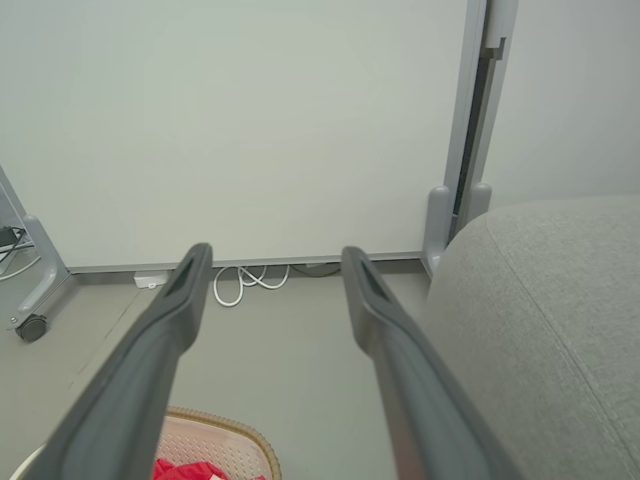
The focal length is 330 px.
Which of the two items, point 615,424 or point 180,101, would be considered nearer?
point 615,424

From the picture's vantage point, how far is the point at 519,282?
316mm

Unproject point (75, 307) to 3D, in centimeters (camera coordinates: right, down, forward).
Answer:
(-64.0, 17.9, 77.9)

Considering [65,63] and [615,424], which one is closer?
[615,424]

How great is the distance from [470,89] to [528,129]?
0.461ft

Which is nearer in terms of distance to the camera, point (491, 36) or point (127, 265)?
point (491, 36)

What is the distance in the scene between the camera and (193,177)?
667 mm

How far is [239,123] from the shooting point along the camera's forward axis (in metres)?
0.61

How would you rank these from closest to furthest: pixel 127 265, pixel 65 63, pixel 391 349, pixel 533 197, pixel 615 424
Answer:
pixel 391 349 → pixel 615 424 → pixel 65 63 → pixel 533 197 → pixel 127 265

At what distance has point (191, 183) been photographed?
676 mm

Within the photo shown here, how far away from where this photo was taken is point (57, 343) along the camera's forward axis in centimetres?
68.4

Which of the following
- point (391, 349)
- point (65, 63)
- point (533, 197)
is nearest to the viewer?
point (391, 349)

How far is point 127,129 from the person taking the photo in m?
0.61

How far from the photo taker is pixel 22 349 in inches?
26.28

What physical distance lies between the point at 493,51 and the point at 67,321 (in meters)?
1.07

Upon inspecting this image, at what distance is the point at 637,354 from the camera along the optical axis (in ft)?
0.73

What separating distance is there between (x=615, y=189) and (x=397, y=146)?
45.6 centimetres

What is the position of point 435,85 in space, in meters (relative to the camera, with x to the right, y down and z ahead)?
(0.200, -0.269, 0.588)

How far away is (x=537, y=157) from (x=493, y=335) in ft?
1.66

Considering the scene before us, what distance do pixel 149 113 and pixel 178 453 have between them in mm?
583

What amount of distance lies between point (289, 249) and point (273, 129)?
28.2cm

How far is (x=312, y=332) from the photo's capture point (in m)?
0.70

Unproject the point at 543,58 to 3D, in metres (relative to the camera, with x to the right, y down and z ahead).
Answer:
(0.372, -0.303, 0.569)
